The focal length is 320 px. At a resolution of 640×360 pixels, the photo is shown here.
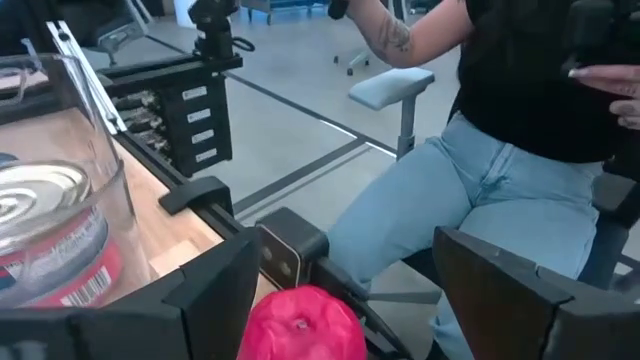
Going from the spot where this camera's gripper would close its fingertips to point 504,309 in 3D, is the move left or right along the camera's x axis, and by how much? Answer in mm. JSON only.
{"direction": "right", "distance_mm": 31}

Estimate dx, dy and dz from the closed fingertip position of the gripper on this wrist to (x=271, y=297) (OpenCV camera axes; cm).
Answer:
(-3.7, 4.2, 6.3)

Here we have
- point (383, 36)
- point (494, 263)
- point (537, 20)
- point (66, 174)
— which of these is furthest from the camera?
point (383, 36)

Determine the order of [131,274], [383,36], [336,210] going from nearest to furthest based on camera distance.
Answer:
[131,274], [383,36], [336,210]

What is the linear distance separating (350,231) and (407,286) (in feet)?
2.030

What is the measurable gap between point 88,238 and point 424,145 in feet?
2.191

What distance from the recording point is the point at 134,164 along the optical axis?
1.152 ft

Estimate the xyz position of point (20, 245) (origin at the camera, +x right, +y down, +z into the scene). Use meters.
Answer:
(-0.153, 0.032, 0.163)

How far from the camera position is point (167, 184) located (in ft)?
1.067

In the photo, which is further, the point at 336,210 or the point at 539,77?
the point at 336,210

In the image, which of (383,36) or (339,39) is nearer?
(383,36)

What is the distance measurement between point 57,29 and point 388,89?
0.564 m

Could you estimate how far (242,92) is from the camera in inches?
101.33

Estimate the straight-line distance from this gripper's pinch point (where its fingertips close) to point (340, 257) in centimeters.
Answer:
52.1

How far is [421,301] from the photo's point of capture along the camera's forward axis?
1.094 m

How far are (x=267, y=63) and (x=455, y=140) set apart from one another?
281.8cm

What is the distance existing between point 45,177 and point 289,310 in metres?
0.173

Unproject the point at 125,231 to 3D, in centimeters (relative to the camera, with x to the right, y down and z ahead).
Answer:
(-14.1, 3.5, 23.1)

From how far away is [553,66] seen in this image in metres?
0.500

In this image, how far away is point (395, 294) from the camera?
1.111m

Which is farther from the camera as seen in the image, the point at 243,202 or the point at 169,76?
the point at 243,202

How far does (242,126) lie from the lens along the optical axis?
211.7 cm

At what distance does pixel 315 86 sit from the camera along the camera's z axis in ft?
8.996

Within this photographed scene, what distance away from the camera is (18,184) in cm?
19.2

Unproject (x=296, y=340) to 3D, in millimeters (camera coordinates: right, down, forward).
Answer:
(-12, 74, 151)

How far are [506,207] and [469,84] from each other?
0.813 feet

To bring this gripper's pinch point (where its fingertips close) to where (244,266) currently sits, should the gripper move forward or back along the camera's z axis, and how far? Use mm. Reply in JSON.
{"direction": "back", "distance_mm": 23}
